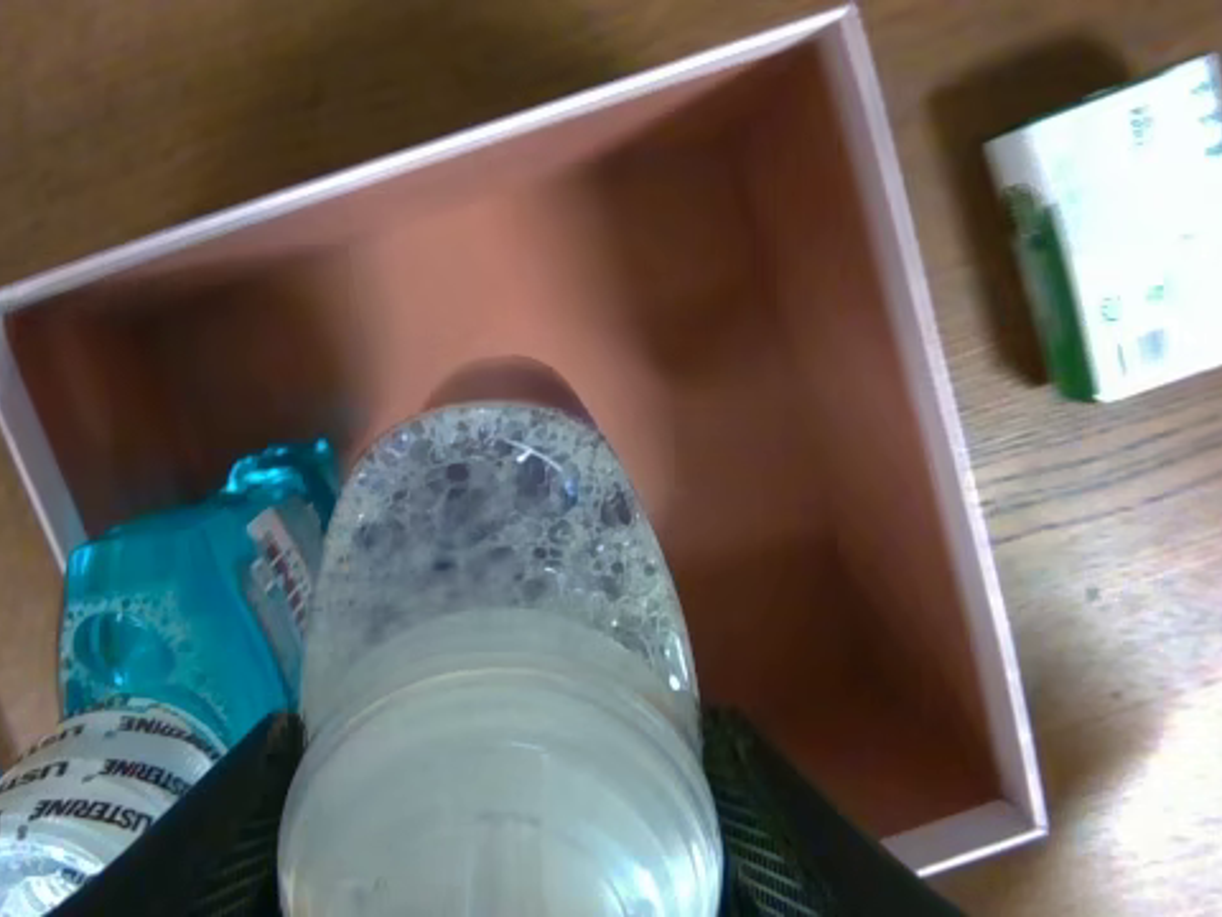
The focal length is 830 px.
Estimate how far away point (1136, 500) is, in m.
0.277
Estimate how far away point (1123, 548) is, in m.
0.279
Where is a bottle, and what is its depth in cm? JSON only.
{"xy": [192, 582], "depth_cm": 13.9}
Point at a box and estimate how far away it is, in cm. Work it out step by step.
Pixel: (1118, 179)
Edges: (1099, 97), (1179, 379)
Span in pixels = sqrt((1179 - 1099)**2 + (379 - 97)**2) = 293 px
Actual span ~ 8.5 cm
Distance = focal length * actual span / span in pixels = 830 * 8.5 / 293 = 24.1 cm
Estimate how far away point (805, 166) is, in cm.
20.5
